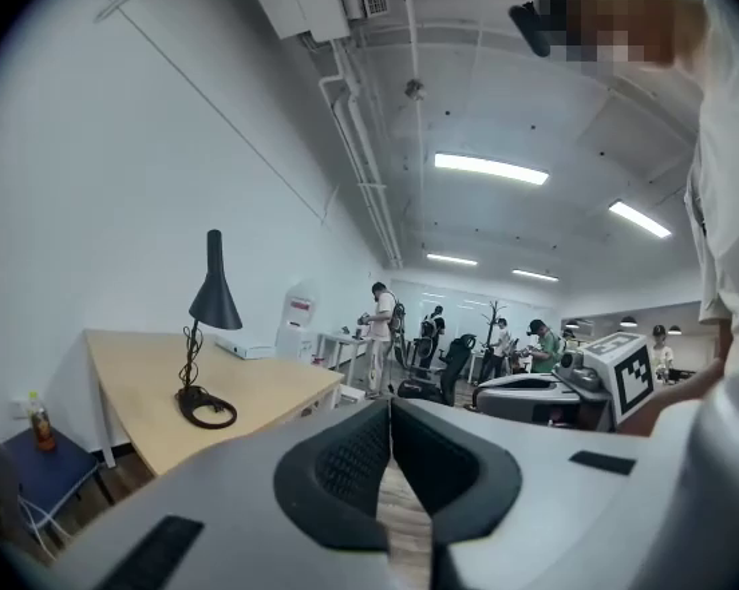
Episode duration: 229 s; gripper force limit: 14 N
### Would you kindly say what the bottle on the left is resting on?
The bottle is on a dark blue seat or stool beside the wooden table.

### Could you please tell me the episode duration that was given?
229 s

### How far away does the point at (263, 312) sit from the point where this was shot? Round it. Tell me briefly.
Looks like 6 feet.

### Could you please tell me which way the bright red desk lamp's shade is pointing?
The desk lamp is actually black rather than red, and its shade points downward.

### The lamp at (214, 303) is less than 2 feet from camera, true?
yes

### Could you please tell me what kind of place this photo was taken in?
An indoor workspace or lab

